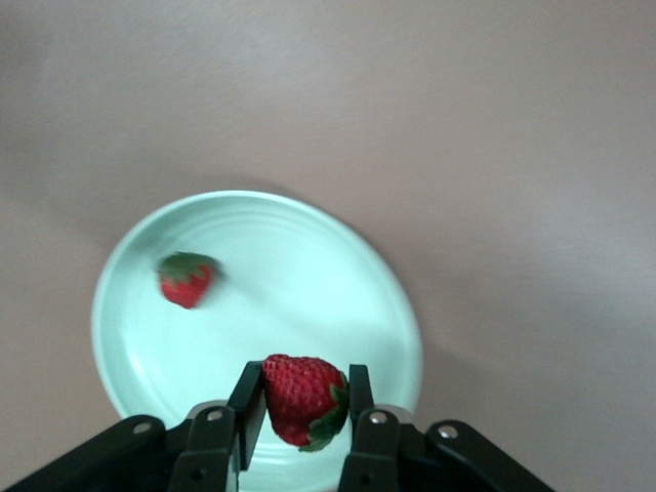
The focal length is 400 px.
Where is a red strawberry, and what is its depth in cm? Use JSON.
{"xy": [303, 399], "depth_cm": 13.9}
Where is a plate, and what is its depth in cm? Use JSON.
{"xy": [297, 277], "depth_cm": 24.3}
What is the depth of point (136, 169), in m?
0.245
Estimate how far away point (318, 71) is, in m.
0.219
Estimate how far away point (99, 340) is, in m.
0.244
